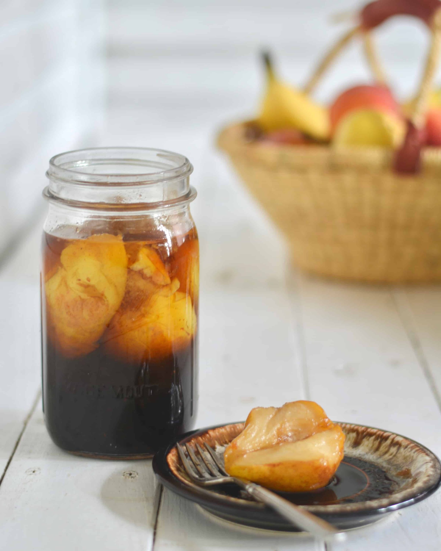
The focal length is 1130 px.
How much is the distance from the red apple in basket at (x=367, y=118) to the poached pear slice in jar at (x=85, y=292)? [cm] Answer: Somewhere around 44.8 centimeters.
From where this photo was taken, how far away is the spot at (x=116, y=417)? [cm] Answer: About 65.8 centimeters.
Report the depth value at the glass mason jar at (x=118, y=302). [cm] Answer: 64.4 centimeters from the camera.
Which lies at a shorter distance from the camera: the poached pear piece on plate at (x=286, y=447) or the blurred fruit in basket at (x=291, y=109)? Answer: The closer one is the poached pear piece on plate.
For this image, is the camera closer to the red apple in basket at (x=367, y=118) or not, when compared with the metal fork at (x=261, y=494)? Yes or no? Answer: no
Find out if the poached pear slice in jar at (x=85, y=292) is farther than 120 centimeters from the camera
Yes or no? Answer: no
